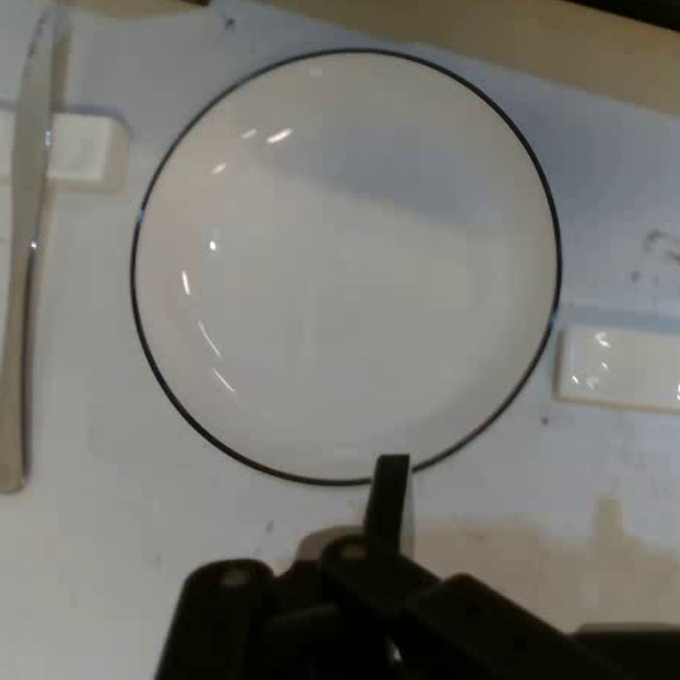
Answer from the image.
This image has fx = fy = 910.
1. Find a plate and give the pixel.
(343, 267)
